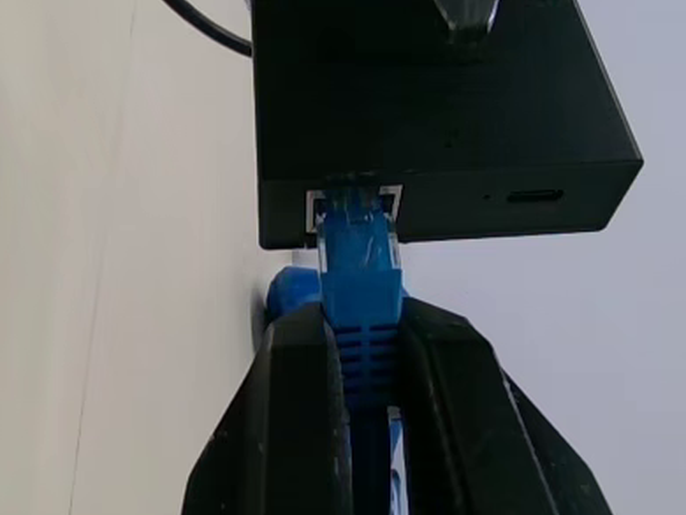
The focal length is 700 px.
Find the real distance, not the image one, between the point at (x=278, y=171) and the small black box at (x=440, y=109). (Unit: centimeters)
2.7 centimetres

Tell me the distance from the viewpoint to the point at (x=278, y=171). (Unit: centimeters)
10.1 centimetres

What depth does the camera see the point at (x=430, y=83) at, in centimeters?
10.8 centimetres

